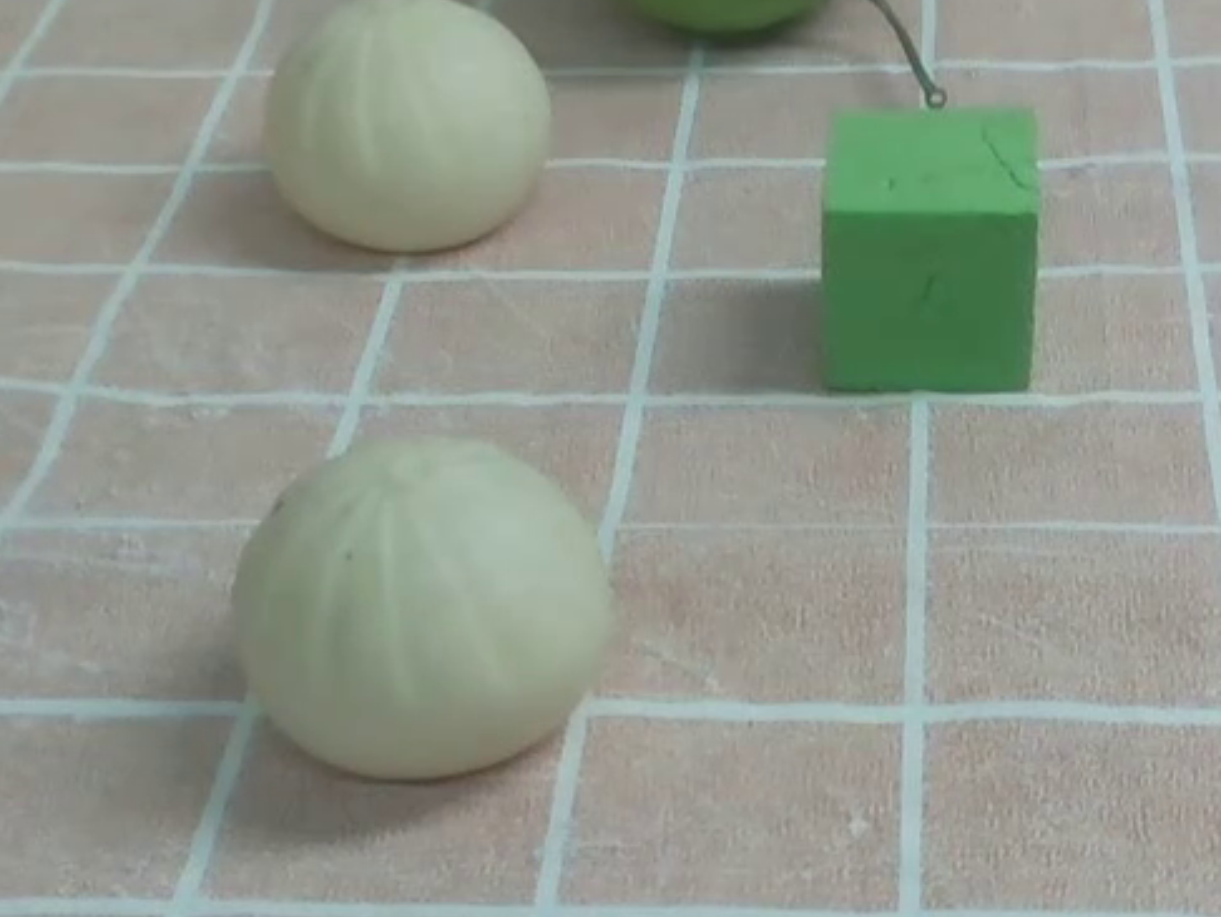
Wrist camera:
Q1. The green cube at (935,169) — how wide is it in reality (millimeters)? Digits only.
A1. 36

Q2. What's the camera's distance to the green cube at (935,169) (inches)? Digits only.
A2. 15.2

